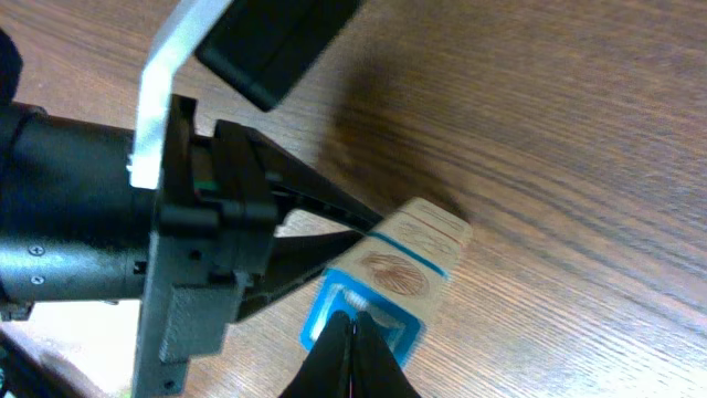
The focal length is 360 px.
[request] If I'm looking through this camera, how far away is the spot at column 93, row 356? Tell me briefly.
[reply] It's about 0.312 m away.
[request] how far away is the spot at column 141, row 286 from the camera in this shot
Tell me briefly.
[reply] Roughly 0.109 m.
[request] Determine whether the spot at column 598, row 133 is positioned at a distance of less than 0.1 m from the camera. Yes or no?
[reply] no
